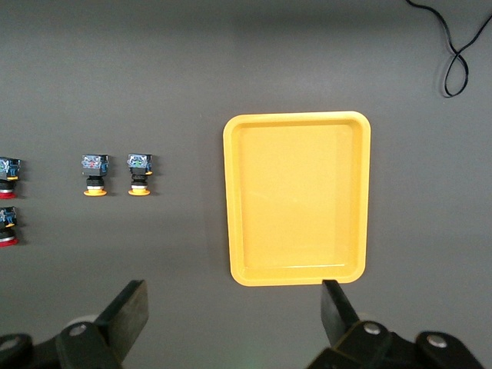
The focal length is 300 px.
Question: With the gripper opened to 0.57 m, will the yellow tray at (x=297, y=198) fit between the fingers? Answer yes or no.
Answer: yes

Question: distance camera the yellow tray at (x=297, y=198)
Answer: That's 58.6 cm.

